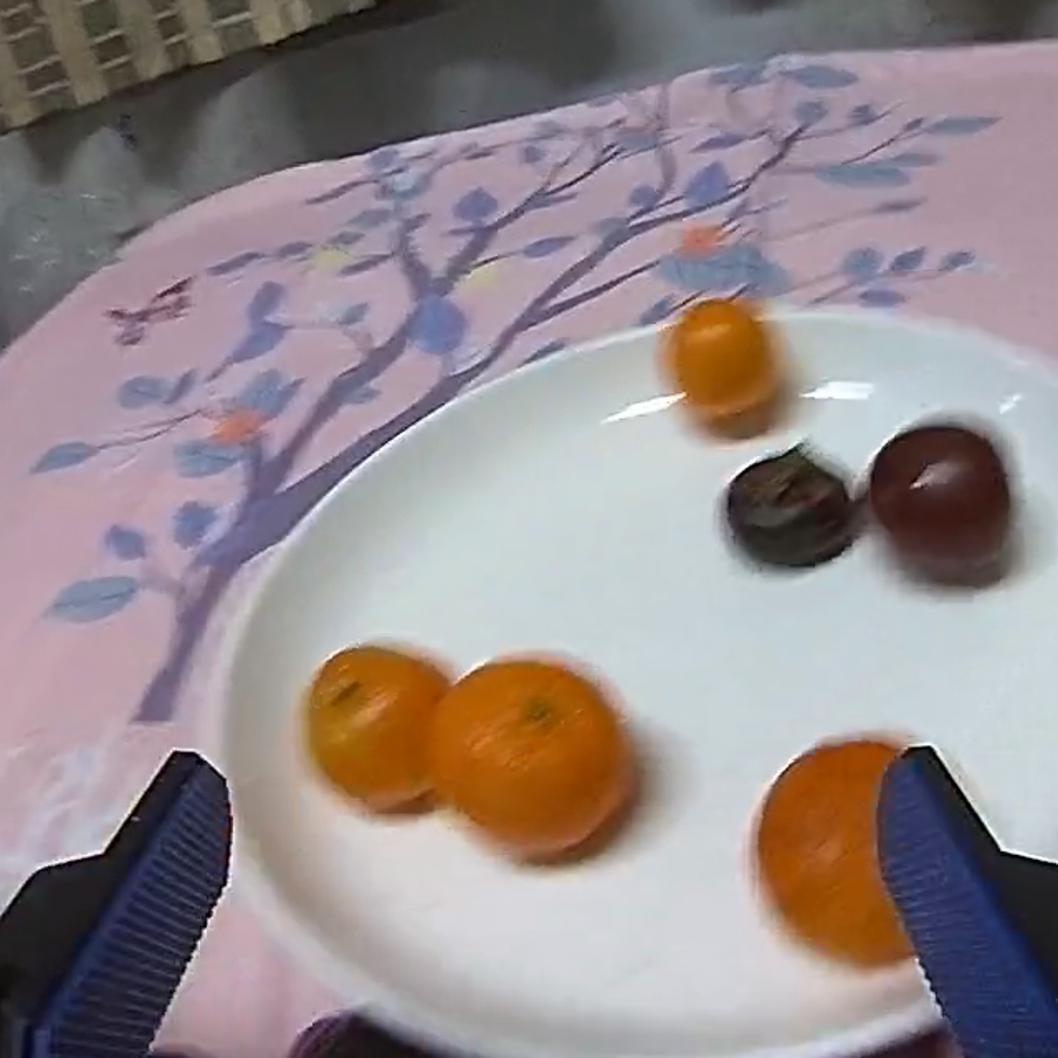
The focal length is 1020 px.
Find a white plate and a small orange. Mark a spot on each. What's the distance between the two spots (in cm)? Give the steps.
White plate: pixel (483, 529), depth ≈ 32.5 cm
Small orange: pixel (719, 359), depth ≈ 31.1 cm
Offset across the image ≈ 9.1 cm
Depth offset = 32.5 − 31.1 = 1.4 cm
Distance = √(offset across the image² + depth offset²) = √(9.1² + 1.4²) = 9.2 cm
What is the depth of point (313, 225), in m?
0.618
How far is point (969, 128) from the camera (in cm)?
48.8
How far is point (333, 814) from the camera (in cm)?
24.2
